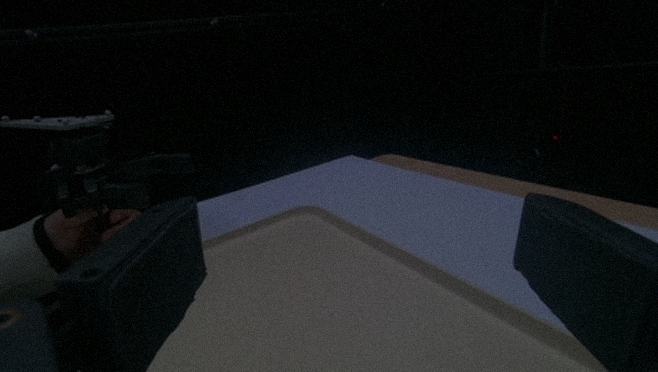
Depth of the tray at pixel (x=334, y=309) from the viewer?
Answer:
Maybe 27.6 cm.
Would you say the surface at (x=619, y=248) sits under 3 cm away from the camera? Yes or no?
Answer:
no
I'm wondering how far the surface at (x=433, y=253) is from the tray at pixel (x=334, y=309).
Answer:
12.1 cm or so.
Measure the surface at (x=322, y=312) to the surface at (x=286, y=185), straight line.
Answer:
Roughly 33.5 cm in a straight line.
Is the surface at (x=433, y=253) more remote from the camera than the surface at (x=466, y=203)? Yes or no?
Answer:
no
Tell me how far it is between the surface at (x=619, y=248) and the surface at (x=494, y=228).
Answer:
Straight line: 32.4 cm.
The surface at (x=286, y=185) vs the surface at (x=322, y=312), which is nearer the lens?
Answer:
The surface at (x=322, y=312) is nearer.
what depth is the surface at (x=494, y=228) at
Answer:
36.2 cm or so.
